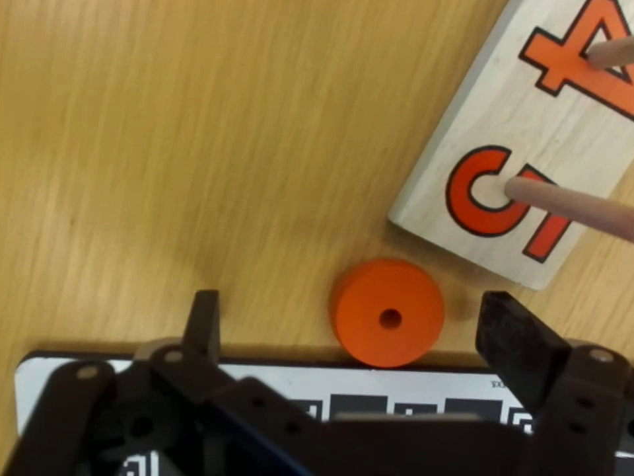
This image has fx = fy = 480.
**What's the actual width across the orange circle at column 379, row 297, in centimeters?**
3.8 cm

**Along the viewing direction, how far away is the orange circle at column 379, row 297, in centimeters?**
15.5 cm

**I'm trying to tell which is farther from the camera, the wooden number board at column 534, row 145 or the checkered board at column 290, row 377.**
the checkered board

